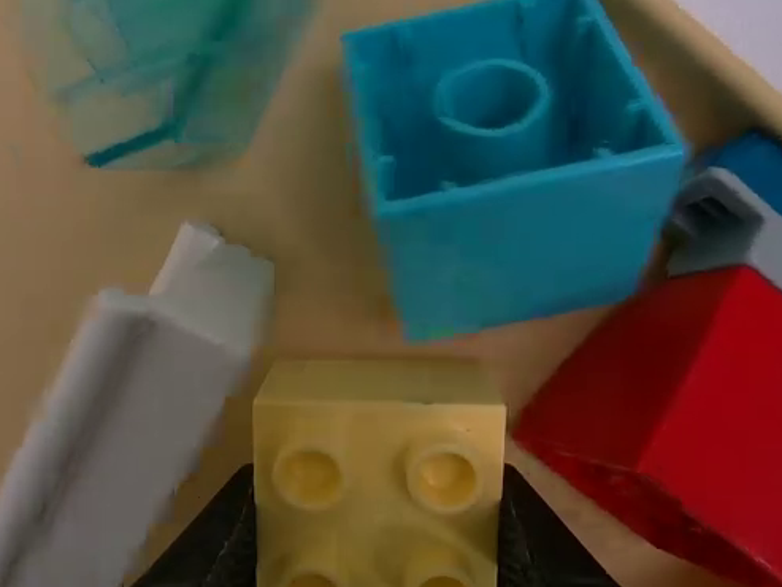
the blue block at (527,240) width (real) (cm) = 3.3
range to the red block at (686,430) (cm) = 7.0
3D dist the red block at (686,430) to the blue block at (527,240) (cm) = 2.8
